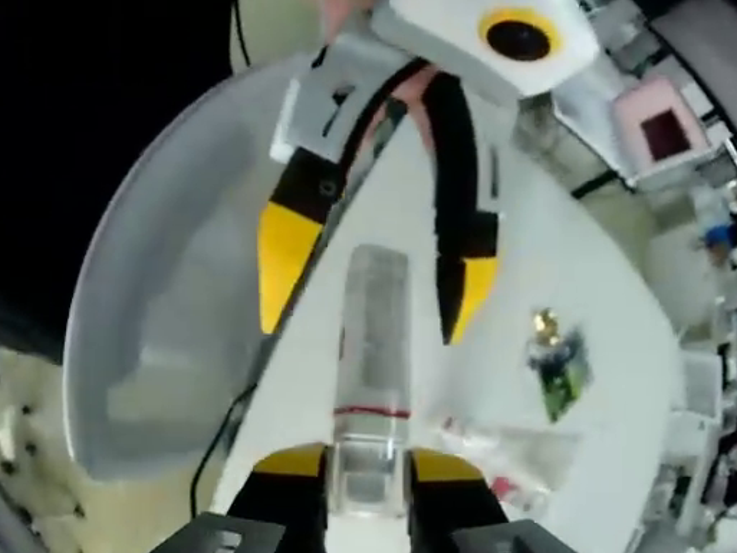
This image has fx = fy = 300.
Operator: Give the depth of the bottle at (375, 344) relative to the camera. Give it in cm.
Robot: 11.8 cm from the camera.
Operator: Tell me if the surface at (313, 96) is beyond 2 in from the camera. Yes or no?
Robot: Yes.
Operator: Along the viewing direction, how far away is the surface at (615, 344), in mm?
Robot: That's 501 mm.
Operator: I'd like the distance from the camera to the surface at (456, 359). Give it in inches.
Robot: The camera is 14.6 in from the surface at (456, 359).
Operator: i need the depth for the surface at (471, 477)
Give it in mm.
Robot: Looks like 74 mm.
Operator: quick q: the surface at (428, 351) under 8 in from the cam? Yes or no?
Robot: No.
